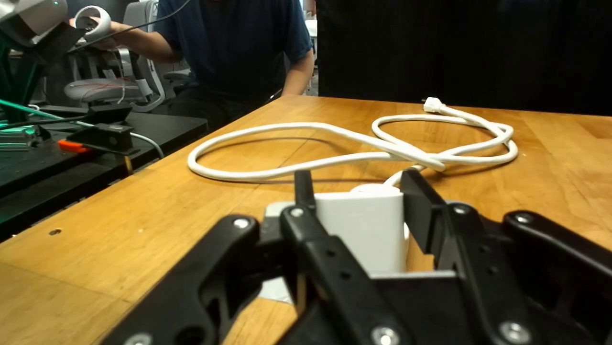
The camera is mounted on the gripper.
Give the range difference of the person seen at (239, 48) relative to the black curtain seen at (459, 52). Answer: The gap is 228 mm.
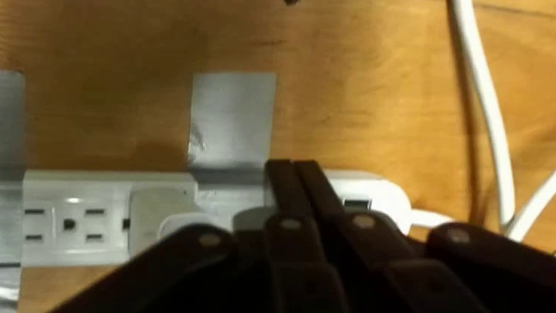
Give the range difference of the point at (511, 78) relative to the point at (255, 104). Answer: The gap is 56 mm.
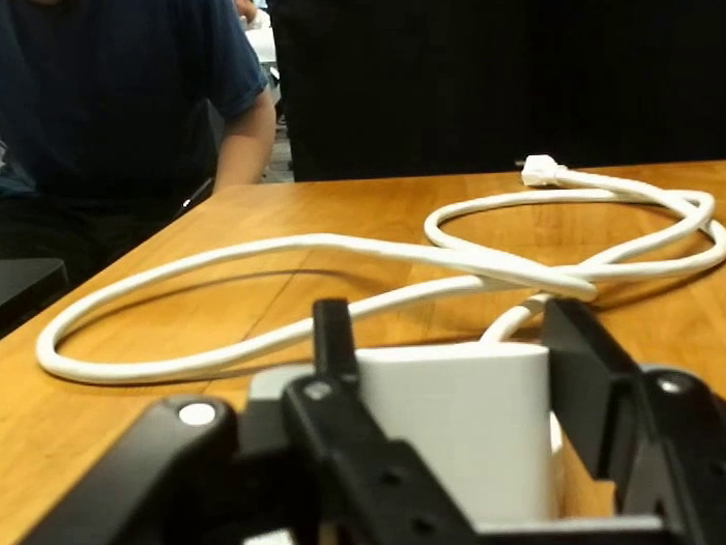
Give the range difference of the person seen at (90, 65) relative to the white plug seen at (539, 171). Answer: The gap is 289 mm.
